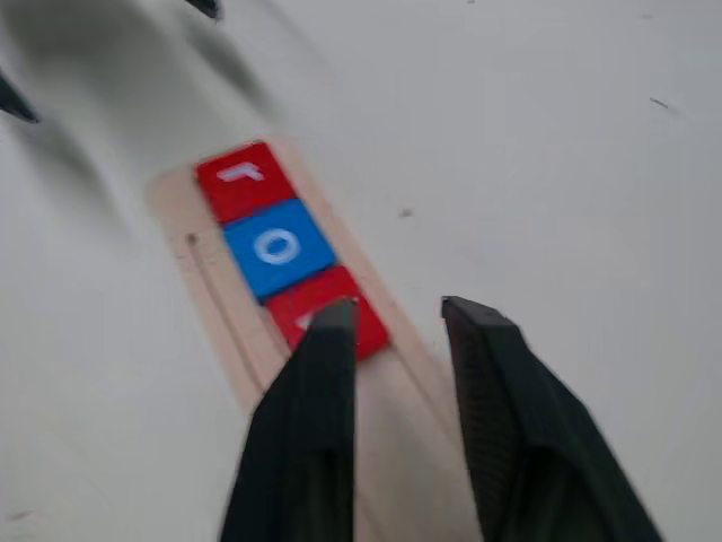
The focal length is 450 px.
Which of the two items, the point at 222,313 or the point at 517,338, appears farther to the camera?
the point at 222,313

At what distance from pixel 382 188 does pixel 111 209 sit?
0.350 ft

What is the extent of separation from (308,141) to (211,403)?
11.3cm

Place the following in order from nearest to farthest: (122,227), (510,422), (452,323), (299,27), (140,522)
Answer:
(510,422), (452,323), (140,522), (122,227), (299,27)

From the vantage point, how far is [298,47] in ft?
0.709

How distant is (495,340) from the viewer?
77mm

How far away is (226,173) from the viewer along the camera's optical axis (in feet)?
0.549

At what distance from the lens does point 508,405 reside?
6.5 centimetres

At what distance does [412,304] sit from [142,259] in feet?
0.326

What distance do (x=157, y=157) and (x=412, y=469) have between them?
0.503ft

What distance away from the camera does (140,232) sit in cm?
16.7

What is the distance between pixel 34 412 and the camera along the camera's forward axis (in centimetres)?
13.7

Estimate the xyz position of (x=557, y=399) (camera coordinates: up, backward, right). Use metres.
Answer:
(-0.019, -0.067, 0.031)

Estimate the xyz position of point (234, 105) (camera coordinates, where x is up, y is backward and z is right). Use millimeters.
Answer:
(74, -198, -53)

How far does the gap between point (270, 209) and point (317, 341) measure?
90 millimetres

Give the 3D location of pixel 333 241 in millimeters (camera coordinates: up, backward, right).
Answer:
(11, -166, -8)

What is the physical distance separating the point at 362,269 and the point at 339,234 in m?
0.016

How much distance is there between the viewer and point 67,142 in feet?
0.599

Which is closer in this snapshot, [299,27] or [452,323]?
[452,323]

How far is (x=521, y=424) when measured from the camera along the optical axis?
6.2cm

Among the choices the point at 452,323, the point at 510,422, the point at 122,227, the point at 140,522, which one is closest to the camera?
the point at 510,422

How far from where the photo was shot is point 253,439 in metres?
0.067

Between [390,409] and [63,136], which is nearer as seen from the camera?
[390,409]
